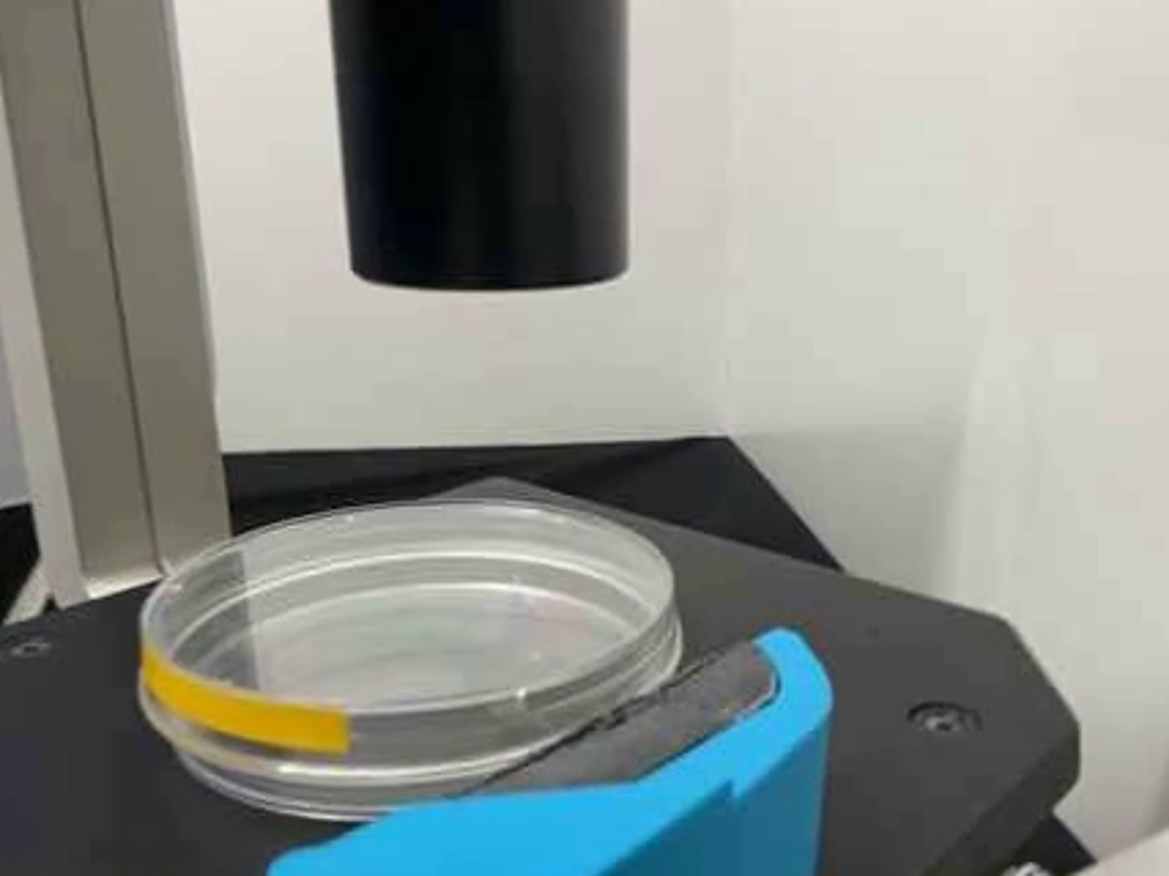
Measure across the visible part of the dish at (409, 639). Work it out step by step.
Real span ≈ 8.7 cm
Opposite edges: (140, 700), (677, 607)
Apparent span = sqrt((677 - 140)^2 + (700 - 607)^2) = 545 px
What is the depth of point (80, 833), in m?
0.176
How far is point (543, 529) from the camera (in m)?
0.251
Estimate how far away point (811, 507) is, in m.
0.789
